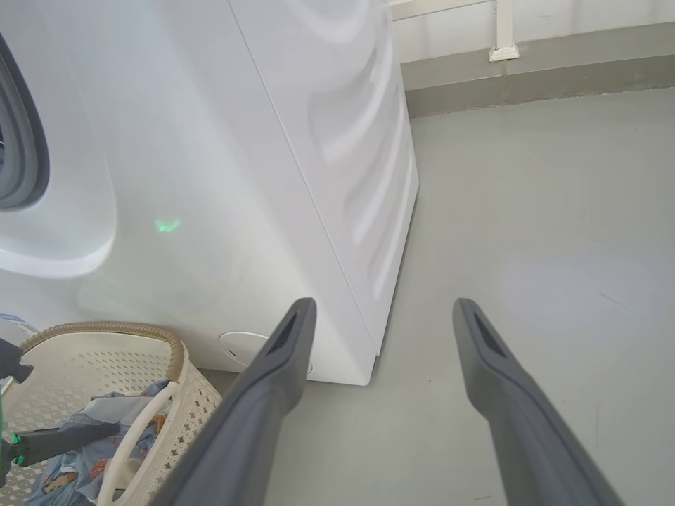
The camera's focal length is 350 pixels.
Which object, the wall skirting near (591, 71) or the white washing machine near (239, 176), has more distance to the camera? The wall skirting.
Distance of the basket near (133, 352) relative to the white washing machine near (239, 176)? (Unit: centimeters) Roughly 33.1 centimeters.
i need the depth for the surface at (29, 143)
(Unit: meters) Roughly 0.257 meters.
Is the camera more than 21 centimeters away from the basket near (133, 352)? Yep.
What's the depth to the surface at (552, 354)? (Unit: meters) Roughly 0.347 meters.
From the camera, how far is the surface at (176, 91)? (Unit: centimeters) Roughly 17.4 centimeters.
